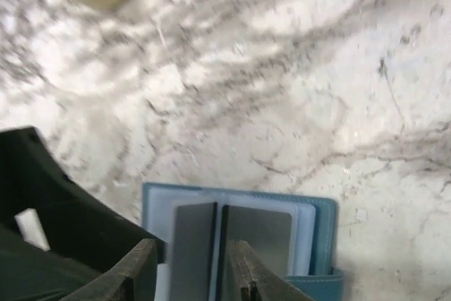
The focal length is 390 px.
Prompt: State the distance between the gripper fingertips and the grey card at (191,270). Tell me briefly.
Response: The grey card at (191,270) is located 0.112 metres from the end effector's fingertips.

